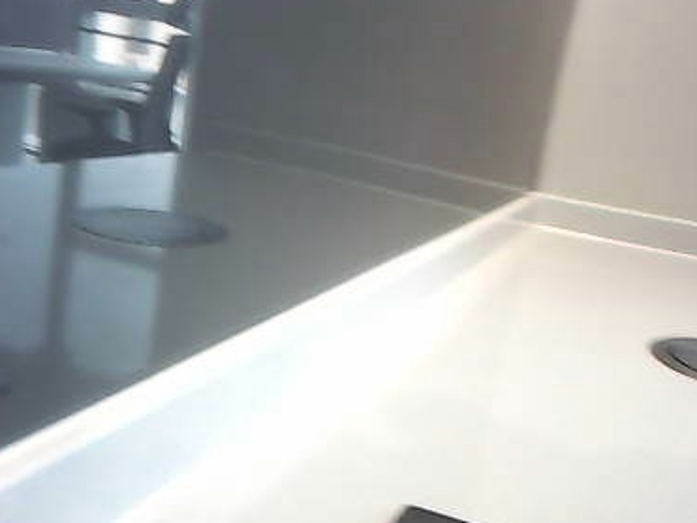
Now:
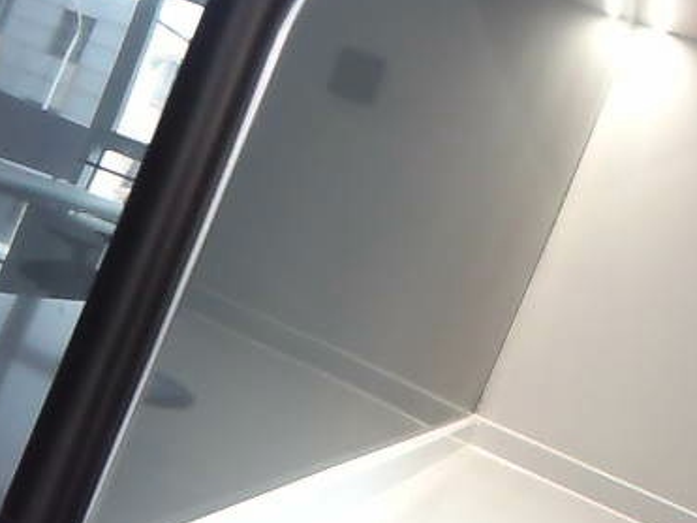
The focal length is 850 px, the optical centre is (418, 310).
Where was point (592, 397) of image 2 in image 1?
[658, 142]
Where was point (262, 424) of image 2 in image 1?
[279, 231]
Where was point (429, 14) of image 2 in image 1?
out of view
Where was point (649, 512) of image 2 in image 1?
out of view
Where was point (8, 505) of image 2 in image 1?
out of view
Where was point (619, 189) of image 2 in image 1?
out of view
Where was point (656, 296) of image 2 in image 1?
out of view
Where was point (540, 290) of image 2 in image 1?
[578, 37]
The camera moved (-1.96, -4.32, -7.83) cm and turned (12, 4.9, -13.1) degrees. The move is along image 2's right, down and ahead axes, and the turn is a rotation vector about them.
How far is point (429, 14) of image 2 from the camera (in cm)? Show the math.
In image 1: out of view, so can't triangulate
Depth by eye ≈ 62.9 cm
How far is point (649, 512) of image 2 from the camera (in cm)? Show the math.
In image 1: out of view, so can't triangulate
Depth by eye ≈ 122.8 cm
